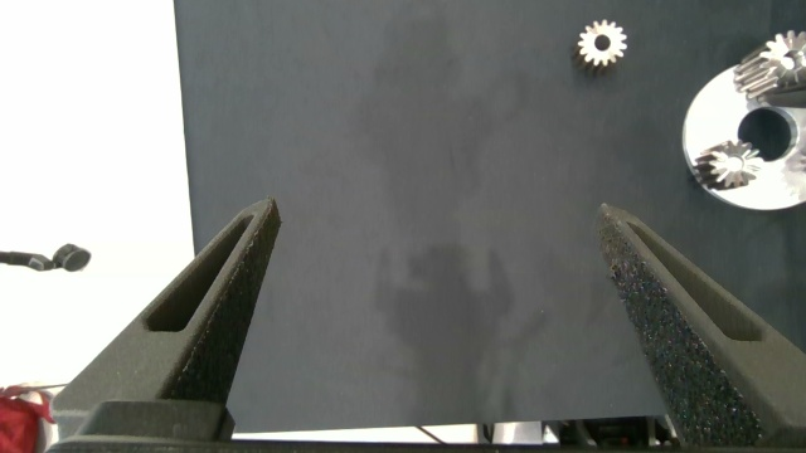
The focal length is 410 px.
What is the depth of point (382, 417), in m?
0.42
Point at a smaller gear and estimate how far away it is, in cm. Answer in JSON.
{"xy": [600, 45], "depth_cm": 38.1}
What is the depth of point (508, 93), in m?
0.41
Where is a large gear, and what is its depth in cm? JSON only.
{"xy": [771, 71], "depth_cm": 35.1}
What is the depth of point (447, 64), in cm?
41.3
